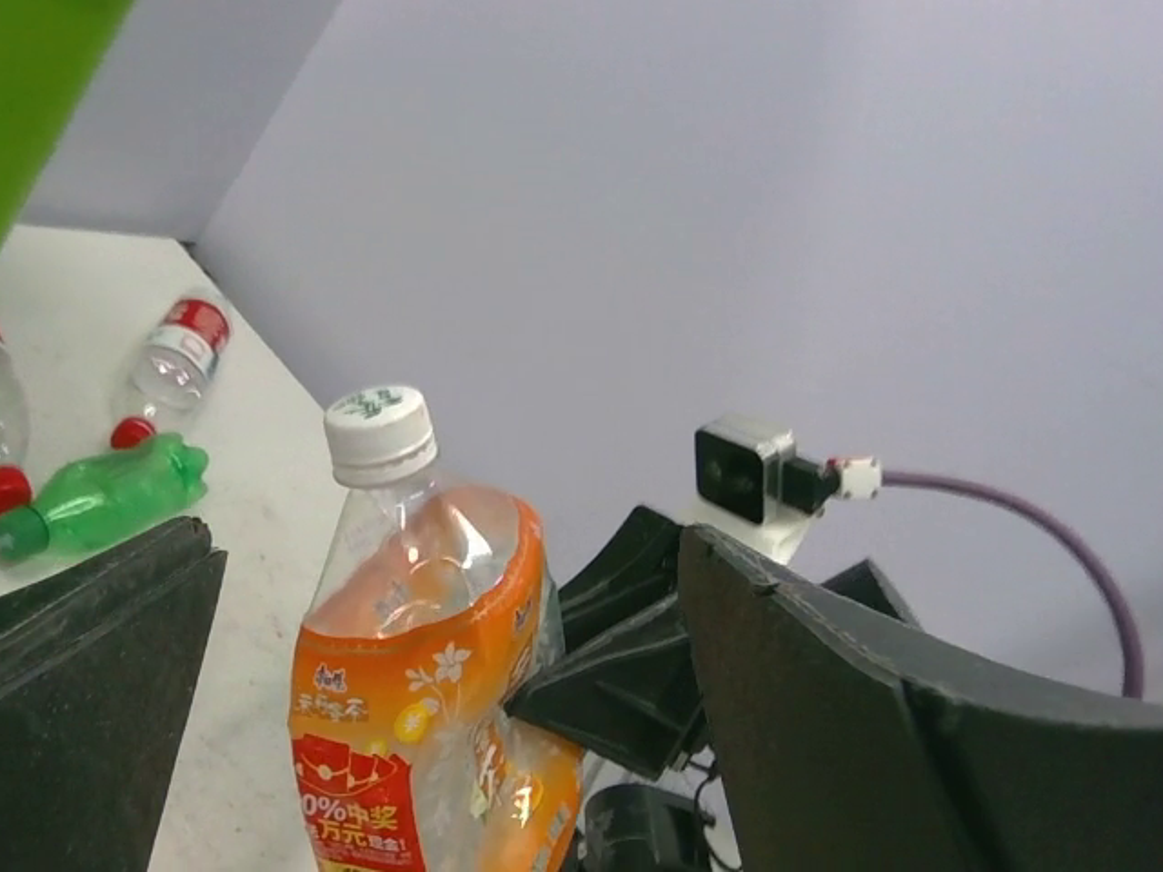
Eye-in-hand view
narrower than 1 centimetre, the white cap? (yes/no)
Answer: no
Compute the norm of the vector from the white cap at (380, 436) to the green bottle at (124, 489). Answer in centimetres.
Answer: 38.4 centimetres
From the camera's point of view, is the green bottle or the white cap farther away?
Answer: the green bottle
